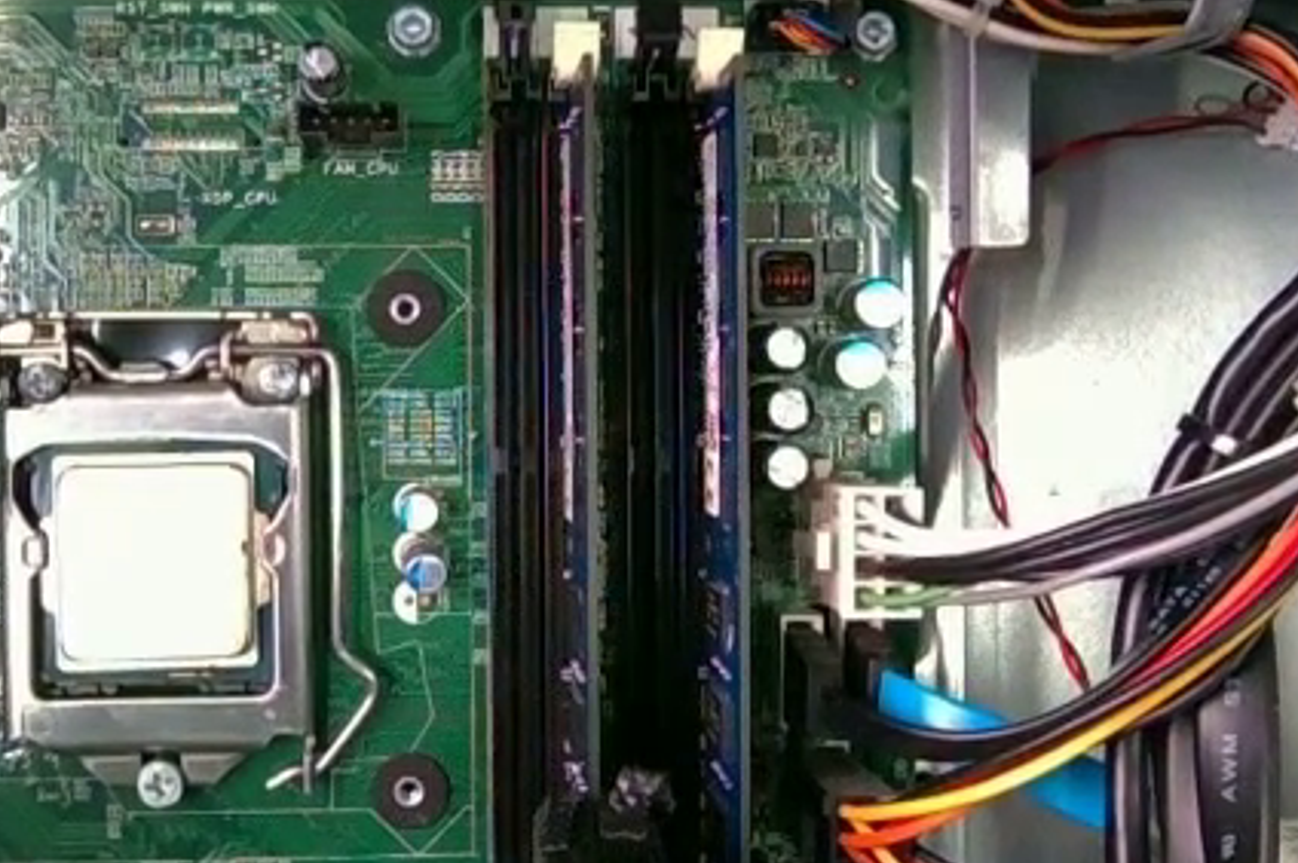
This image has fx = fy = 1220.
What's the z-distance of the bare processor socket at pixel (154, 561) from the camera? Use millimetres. 181 mm
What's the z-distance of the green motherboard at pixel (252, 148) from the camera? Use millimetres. 188 mm
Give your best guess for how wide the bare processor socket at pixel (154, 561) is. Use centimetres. 4.7 cm
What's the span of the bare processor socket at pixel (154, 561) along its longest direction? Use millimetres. 66 mm
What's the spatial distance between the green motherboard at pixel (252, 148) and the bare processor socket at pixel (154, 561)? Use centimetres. 6.5 cm
